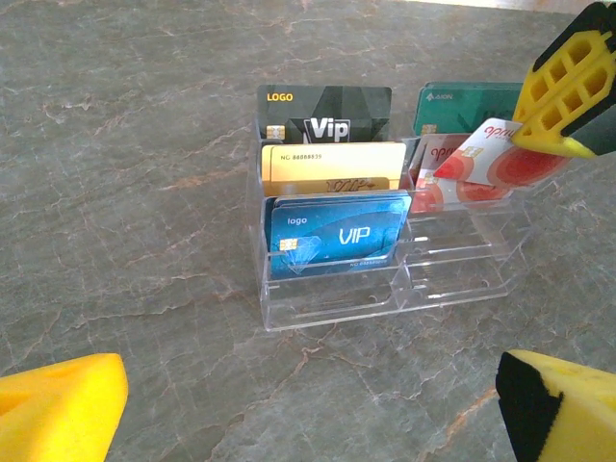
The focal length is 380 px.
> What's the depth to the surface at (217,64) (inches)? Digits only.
15.4
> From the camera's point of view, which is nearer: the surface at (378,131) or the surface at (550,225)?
surface at (378,131)
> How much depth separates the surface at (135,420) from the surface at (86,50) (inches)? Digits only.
6.1
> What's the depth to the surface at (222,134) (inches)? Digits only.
13.4
